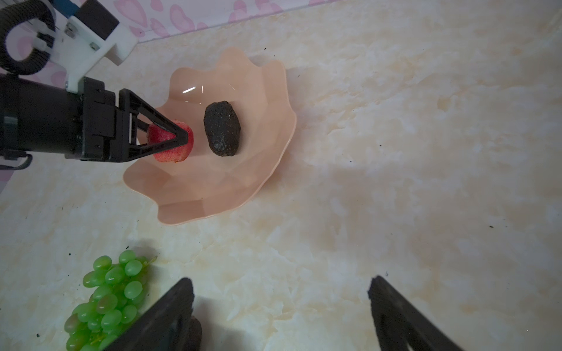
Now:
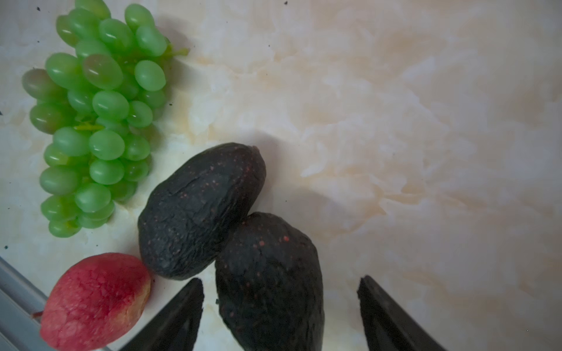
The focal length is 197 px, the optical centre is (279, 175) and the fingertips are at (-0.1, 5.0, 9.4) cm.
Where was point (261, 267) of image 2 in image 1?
out of view
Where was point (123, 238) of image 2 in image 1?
out of view
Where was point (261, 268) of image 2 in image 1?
out of view
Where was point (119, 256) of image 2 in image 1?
out of view
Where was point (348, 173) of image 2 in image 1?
[252, 309]
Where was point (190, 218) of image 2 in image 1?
out of view
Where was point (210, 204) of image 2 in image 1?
out of view
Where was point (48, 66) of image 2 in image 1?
[78, 311]
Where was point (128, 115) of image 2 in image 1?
[121, 319]
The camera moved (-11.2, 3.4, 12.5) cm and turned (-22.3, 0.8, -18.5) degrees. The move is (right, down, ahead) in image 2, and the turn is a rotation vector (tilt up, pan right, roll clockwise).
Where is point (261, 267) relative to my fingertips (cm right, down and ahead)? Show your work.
Same point in image 1: out of view, so can't triangulate
Estimated depth: about 9.0 cm
Right of the camera: about -0.8 cm
Down from the camera: about 3.9 cm
From the fingertips = (right, down, depth) - fingertips = (-0.8, 3.9, 9.0) - (-0.1, 5.0, 9.4) = (-0.7, -1.1, -0.4) cm
Between the fingers? maybe
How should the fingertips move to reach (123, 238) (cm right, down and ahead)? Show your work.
Same point in image 1: out of view, so can't triangulate
Estimated depth: about 16.4 cm
Right of the camera: about -12.9 cm
Down from the camera: about 4.9 cm
From the fingertips = (right, down, depth) - fingertips = (-12.9, 4.9, 16.4) - (-0.1, 5.0, 9.4) = (-12.8, -0.1, 7.0) cm
Between the fingers? no
